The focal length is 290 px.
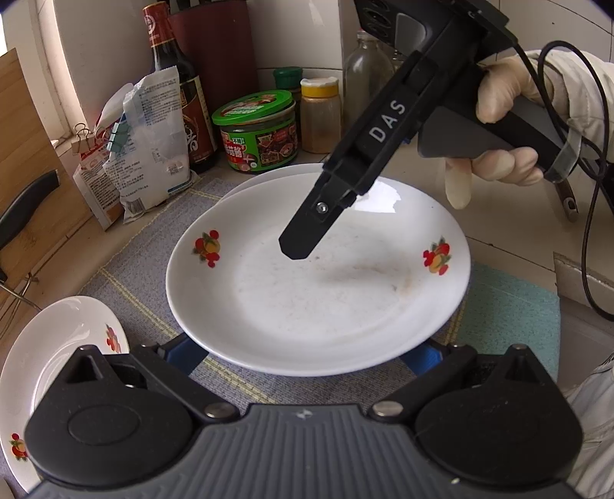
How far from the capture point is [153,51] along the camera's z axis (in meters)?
0.236

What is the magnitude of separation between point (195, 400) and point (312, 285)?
108 mm

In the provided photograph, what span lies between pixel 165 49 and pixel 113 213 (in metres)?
0.213

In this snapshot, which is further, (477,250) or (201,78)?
(201,78)

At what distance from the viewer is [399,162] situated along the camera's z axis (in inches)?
13.16

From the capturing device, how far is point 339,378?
0.166 metres

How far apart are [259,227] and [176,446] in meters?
0.166

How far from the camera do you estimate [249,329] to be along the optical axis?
141 millimetres

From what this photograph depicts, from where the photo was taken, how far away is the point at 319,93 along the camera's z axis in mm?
302

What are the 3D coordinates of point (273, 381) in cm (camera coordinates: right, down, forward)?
(-1.9, 7.8, 16.8)

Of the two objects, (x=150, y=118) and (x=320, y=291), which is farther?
(x=150, y=118)

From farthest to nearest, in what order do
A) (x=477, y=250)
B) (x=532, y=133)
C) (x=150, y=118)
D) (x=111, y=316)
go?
(x=150, y=118) > (x=477, y=250) > (x=111, y=316) > (x=532, y=133)

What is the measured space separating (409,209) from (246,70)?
12.95 inches

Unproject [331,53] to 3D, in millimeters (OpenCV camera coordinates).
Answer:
(37, -272, 309)

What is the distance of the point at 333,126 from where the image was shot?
1.107 ft

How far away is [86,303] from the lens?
18.3cm

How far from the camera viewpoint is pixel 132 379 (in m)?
0.080

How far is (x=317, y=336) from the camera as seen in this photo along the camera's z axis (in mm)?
141

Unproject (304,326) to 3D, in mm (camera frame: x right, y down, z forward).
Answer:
(0, 35, 145)

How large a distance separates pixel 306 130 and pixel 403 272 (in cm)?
25.6

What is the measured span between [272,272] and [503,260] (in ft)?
0.678

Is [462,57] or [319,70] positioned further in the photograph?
[319,70]

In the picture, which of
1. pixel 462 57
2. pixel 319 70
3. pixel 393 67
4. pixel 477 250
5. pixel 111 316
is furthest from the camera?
pixel 319 70
